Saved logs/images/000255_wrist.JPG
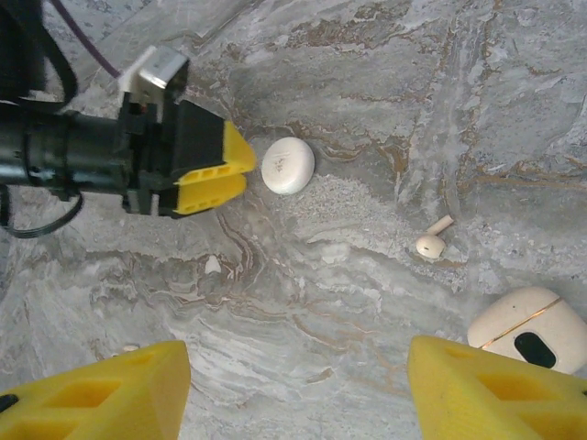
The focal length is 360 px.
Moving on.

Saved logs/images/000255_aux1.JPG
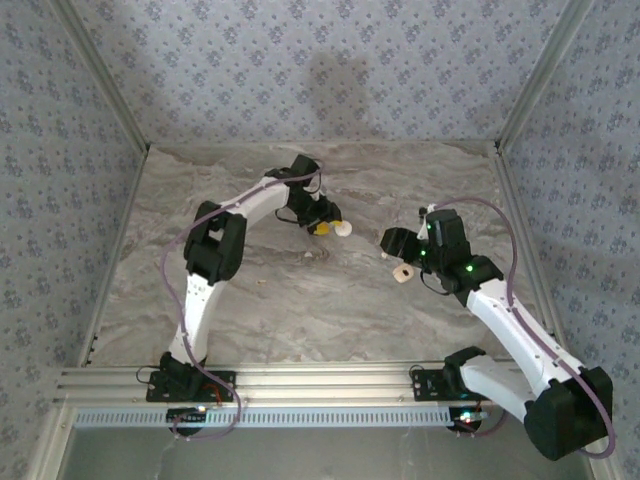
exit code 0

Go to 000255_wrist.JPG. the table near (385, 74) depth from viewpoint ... 28.4 cm
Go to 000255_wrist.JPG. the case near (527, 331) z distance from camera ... 18.2 cm
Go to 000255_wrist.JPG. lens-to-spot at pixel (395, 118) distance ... 27.2 cm
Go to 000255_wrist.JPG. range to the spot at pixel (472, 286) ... 22.1 cm
